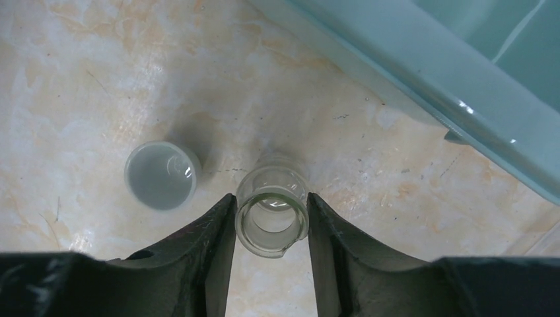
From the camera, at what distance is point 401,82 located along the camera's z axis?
6.1 cm

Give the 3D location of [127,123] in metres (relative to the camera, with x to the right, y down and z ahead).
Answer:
(-0.111, -0.027, 0.207)

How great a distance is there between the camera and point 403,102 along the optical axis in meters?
0.20

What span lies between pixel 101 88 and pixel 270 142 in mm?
128

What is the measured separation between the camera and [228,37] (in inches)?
7.72

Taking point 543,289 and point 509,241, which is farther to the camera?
point 509,241

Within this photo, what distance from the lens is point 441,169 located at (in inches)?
8.13

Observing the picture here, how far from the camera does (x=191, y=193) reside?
175 millimetres

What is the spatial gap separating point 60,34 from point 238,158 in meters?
0.15

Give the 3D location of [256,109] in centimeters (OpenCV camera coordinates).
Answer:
(-1.7, -3.6, 20.3)

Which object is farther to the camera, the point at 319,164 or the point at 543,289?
the point at 319,164

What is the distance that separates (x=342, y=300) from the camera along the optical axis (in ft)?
0.22

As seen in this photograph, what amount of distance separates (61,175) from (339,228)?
220 mm

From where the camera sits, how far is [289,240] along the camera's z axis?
136 millimetres

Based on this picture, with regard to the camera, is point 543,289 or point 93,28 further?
point 93,28

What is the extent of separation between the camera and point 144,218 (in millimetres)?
218

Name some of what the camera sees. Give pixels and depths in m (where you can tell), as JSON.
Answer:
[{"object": "small white cup", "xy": [162, 176], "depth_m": 0.195}, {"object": "small clear glass beaker", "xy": [273, 210]}]

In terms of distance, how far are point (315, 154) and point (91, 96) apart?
0.550 ft
